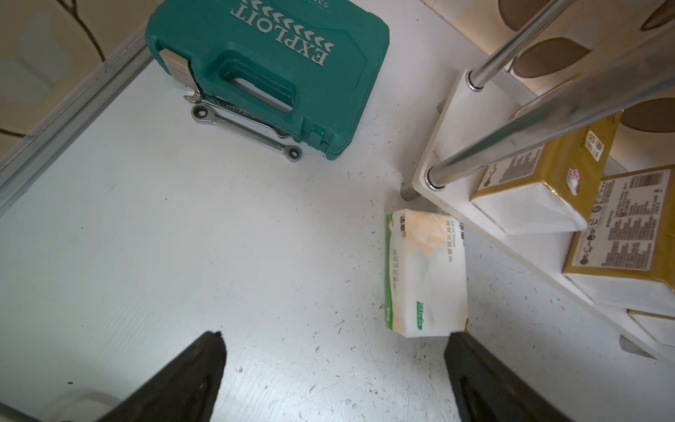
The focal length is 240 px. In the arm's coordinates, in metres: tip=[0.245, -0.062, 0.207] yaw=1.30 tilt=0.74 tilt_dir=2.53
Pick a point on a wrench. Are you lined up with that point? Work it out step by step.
Wrench: pixel (205, 115)
Going straight down, the gripper lands at: (288, 292)
Gap right in the picture ≈ -0.109 m
Gap up in the picture ≈ 0.199 m
Picture right, in the arm's axes = (cos(yaw), sin(yaw)) = (cos(1.30), sin(1.30)) = (0.267, 0.964)
Picture up, in the arm's axes = (-sin(yaw), cos(yaw)) = (-0.964, 0.267)
Move = gap right × picture right + gap up × picture up = -0.109 × (0.267, 0.964) + 0.199 × (-0.964, 0.267) = (-0.221, -0.052) m
Target = tip + move = (0.245, -0.062) + (-0.221, -0.052) = (0.024, -0.114) m
Length of the move = √((-0.221)² + (-0.052)²) = 0.227 m
Lined up (within 0.02 m)? 0.227 ≥ 0.02, so no
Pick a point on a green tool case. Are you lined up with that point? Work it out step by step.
Green tool case: pixel (308, 49)
Going straight down, the gripper lands at: (288, 292)
Gap right in the picture ≈ 0.007 m
Gap up in the picture ≈ 0.267 m
Picture right, in the arm's axes = (cos(yaw), sin(yaw)) = (cos(1.30), sin(1.30)) = (0.267, 0.964)
Picture up, in the arm's axes = (-sin(yaw), cos(yaw)) = (-0.964, 0.267)
Move = gap right × picture right + gap up × picture up = 0.007 × (0.267, 0.964) + 0.267 × (-0.964, 0.267) = (-0.256, 0.078) m
Target = tip + move = (0.245, -0.062) + (-0.256, 0.078) = (-0.011, 0.016) m
Length of the move = √((-0.256)² + 0.078²) = 0.268 m
Lined up (within 0.02 m)? 0.268 ≥ 0.02, so no
